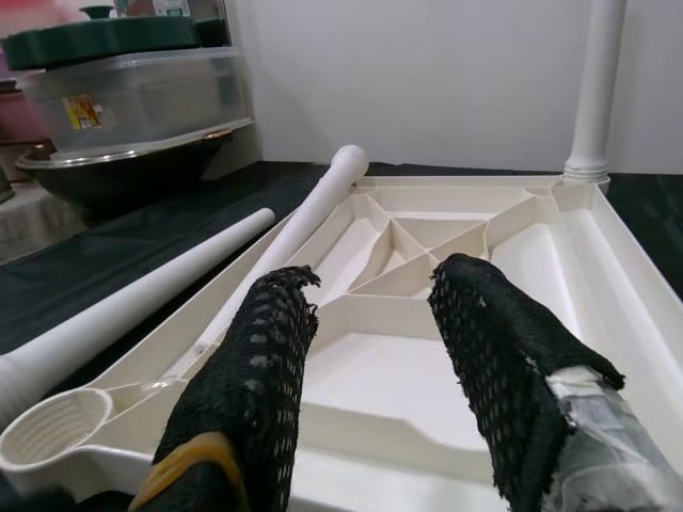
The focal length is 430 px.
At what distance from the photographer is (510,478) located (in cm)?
6.4

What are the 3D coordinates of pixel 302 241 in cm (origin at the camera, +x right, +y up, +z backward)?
(-3.1, 0.9, -36.1)

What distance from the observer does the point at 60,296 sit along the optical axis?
1.228 ft

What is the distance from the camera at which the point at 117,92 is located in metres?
0.58

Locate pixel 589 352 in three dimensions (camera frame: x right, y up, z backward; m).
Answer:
(0.036, -0.014, -0.061)

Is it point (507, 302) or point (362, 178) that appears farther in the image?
point (362, 178)

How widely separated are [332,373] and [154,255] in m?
0.28

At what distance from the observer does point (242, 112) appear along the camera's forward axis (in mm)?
760

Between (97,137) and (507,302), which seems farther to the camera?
(97,137)

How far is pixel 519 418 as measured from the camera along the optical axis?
0.210 feet

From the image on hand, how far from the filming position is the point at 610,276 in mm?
282

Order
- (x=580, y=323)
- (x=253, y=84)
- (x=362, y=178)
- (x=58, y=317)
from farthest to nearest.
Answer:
(x=253, y=84) → (x=362, y=178) → (x=58, y=317) → (x=580, y=323)

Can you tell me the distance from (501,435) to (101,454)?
16.7 centimetres

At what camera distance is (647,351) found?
0.22 meters

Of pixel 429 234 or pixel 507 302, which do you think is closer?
pixel 507 302

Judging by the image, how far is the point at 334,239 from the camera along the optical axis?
0.40m

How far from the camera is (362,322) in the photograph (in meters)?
0.27

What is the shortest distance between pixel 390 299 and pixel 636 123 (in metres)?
0.46

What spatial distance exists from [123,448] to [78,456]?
0.060 ft

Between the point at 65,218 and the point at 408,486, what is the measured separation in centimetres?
63.7

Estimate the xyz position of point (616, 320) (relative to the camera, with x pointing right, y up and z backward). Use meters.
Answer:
(0.160, -0.040, -0.247)

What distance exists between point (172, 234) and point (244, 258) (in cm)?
17.7

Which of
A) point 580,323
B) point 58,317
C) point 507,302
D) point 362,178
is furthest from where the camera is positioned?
point 362,178
